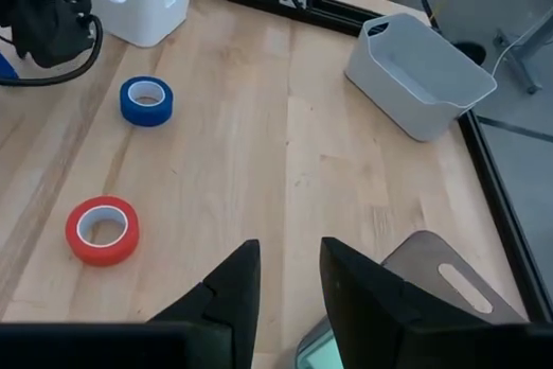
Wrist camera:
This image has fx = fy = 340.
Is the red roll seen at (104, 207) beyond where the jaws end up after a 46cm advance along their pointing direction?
No.
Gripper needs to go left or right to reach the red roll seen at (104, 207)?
The lateral correction needed for the red roll seen at (104, 207) is to the left.
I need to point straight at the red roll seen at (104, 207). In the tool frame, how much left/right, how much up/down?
The in-plane displacement from the gripper axis to the red roll seen at (104, 207) amounts to 15.2cm left and 6.8cm down.
